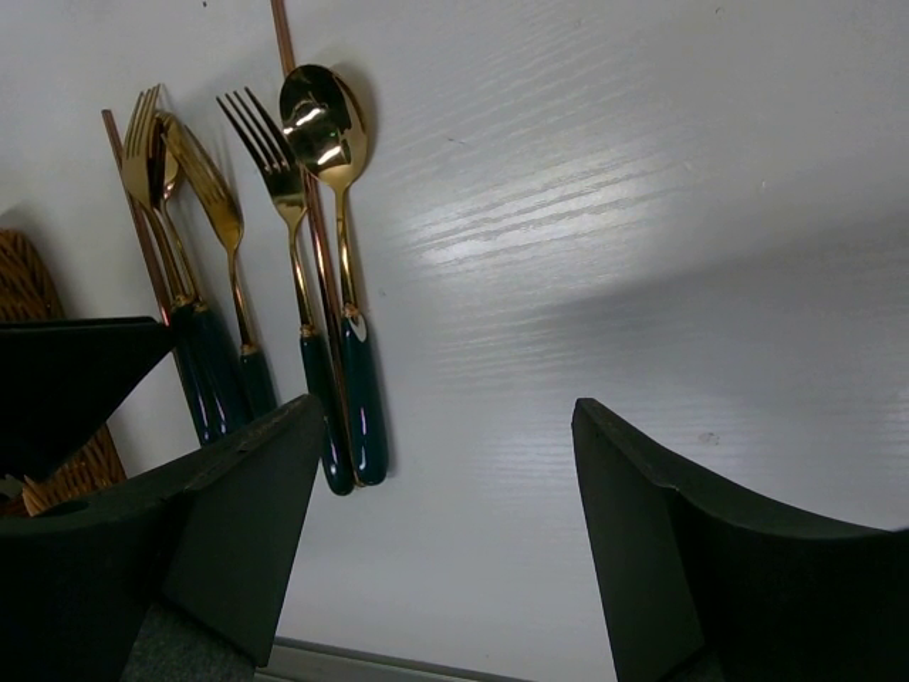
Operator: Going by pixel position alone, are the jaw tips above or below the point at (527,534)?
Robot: Above.
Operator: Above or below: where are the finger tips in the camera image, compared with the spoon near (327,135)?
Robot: Below.
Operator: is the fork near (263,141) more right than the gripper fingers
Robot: No.
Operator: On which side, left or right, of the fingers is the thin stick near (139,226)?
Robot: Left.
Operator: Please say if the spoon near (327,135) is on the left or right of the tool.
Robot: Left.
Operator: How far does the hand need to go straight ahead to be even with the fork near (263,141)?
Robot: 14.3 centimetres.
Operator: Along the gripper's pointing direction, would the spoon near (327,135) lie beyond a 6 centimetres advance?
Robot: Yes.
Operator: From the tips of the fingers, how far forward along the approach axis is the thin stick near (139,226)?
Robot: 16.1 centimetres.
